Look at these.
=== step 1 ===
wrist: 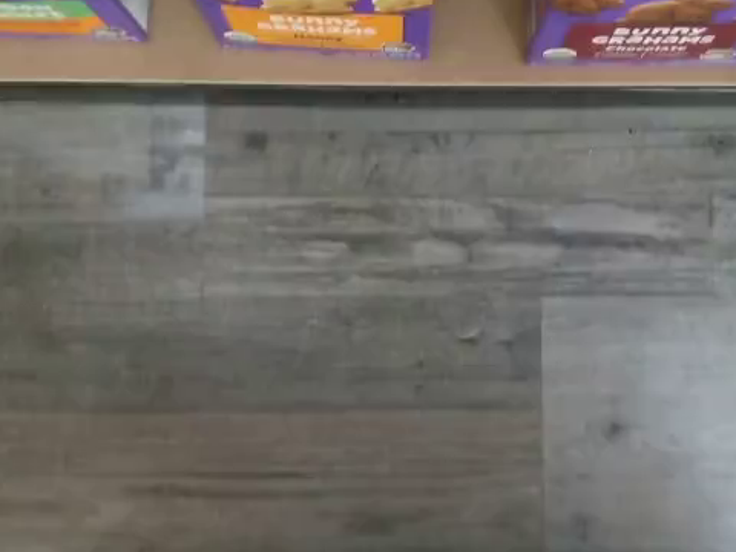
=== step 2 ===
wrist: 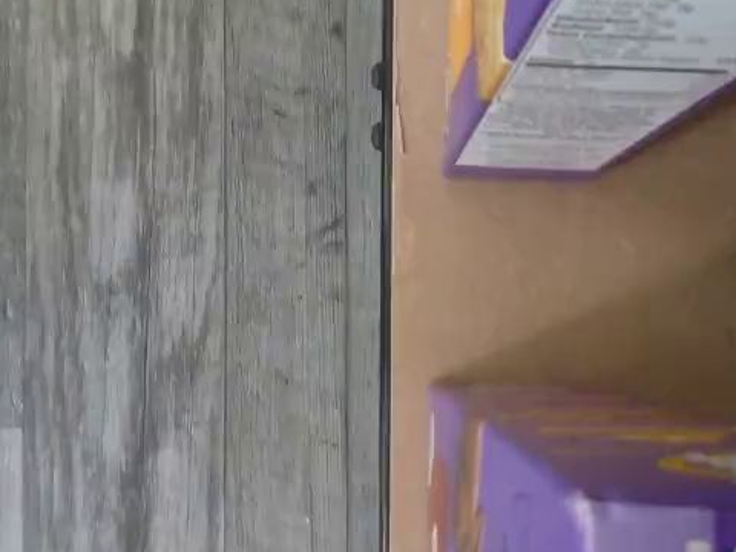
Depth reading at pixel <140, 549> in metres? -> 0.354 m
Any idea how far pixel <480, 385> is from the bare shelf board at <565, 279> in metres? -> 0.047 m
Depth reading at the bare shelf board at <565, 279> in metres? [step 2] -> 0.293 m
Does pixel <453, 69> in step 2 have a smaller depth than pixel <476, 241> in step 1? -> yes
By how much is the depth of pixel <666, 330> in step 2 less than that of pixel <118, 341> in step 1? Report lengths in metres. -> 0.385 m
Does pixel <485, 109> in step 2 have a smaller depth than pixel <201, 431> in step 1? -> yes
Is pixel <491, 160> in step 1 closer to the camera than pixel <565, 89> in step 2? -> no
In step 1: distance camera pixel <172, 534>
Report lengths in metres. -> 0.663 m
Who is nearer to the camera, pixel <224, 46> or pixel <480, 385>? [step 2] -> pixel <480, 385>
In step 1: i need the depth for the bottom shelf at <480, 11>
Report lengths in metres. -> 0.622 m
